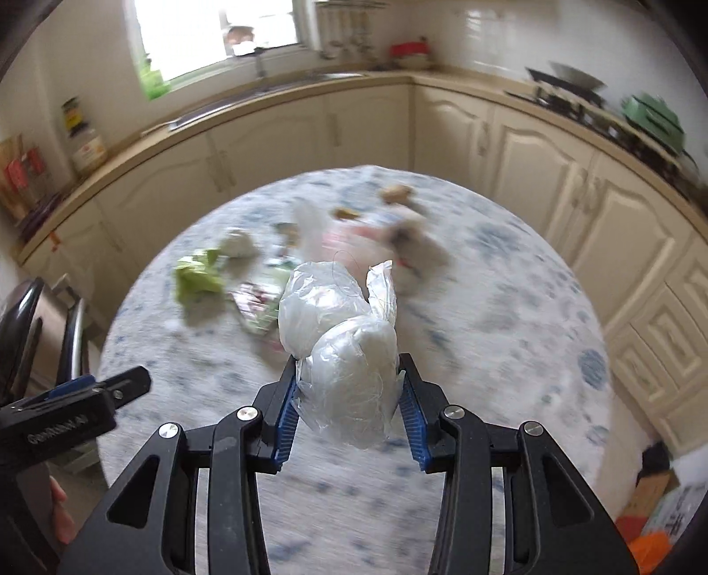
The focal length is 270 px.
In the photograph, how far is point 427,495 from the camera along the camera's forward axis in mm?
134

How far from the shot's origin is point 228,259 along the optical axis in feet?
0.98

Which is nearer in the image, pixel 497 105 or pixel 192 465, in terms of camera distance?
pixel 192 465

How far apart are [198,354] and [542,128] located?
39.55 inches

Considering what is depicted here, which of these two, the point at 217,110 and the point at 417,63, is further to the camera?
the point at 417,63

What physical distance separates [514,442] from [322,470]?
13.4 centimetres

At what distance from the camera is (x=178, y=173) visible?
68.6 centimetres

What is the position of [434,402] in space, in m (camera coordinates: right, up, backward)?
(0.029, -0.037, -0.083)

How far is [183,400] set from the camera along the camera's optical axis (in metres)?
0.19

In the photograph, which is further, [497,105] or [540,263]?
[497,105]

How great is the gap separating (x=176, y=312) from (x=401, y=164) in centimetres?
120.3

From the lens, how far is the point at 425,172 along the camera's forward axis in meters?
1.18

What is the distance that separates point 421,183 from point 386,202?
7.6cm

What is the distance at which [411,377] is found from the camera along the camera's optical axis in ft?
0.32

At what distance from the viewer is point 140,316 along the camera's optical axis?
0.847 feet

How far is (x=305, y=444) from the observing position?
16.6 centimetres

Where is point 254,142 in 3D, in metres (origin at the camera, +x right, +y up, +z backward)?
(-0.305, 0.488, -0.768)
